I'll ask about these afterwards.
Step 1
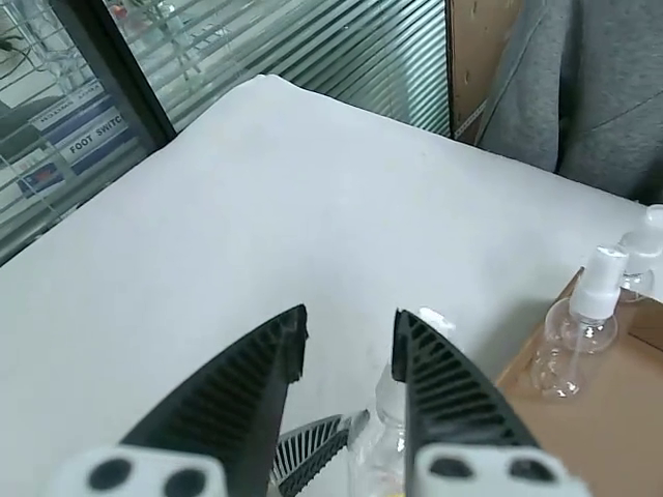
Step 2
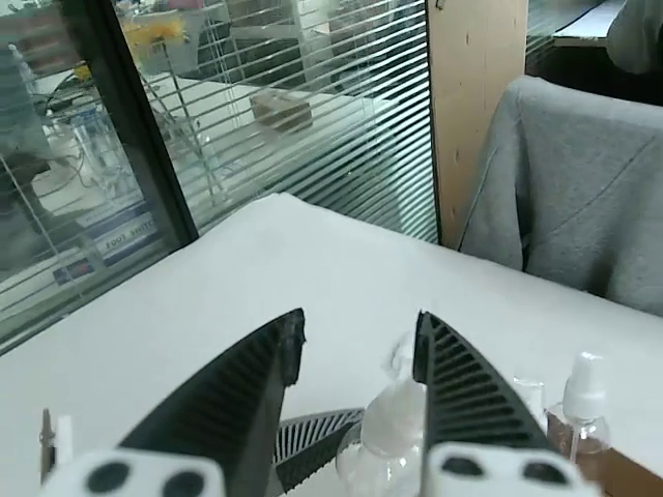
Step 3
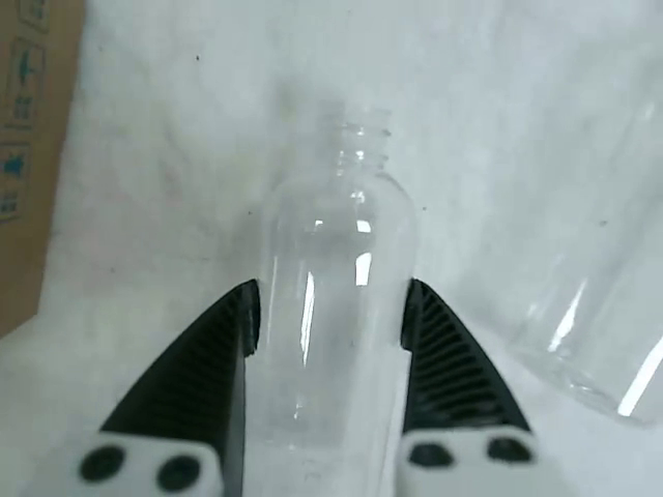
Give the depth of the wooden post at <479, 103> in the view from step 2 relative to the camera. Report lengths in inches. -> 41.7 in
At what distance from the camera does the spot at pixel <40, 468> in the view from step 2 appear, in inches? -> 17.2 in
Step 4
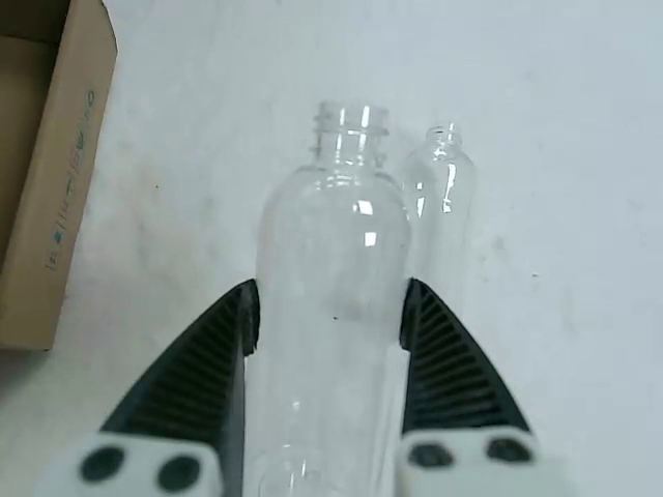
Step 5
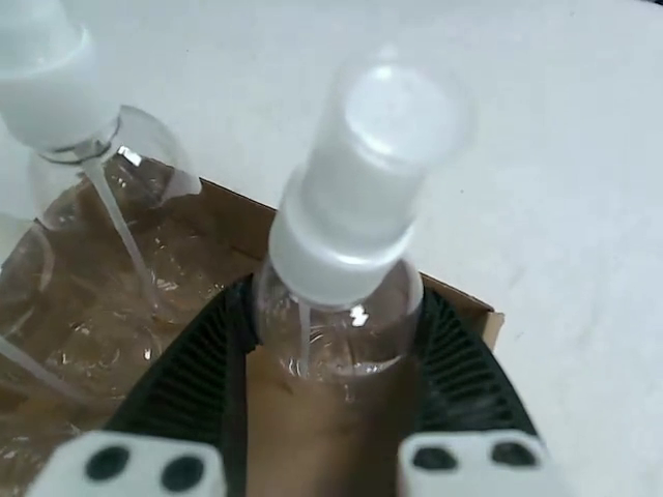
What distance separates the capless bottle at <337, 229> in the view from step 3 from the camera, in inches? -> 5.4 in
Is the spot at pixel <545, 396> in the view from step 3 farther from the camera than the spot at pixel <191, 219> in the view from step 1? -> nope
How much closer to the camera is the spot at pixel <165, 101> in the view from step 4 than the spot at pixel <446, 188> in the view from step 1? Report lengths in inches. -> 8.7 in
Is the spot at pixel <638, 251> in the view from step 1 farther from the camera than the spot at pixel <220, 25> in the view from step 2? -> nope
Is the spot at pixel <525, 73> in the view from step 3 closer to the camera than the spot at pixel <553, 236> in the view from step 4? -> yep
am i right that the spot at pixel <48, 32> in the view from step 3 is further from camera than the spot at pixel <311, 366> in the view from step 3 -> nope
